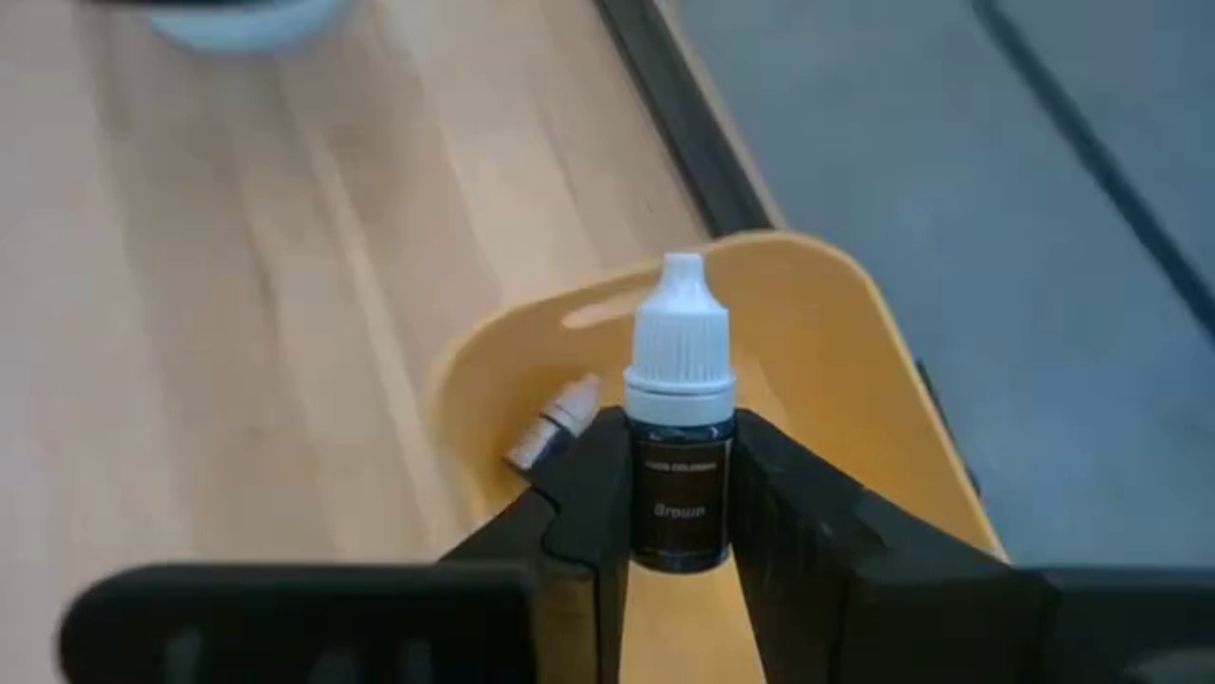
> Do you know how wide the dark white-capped dropper bottle at (680, 373) is? Report lengths in mm. A rough figure will do. Leave out the unit.
16
> The dark white-capped dropper bottle at (680, 373) length? Report lengths in mm. A rough figure will do. Leave out the unit.
51
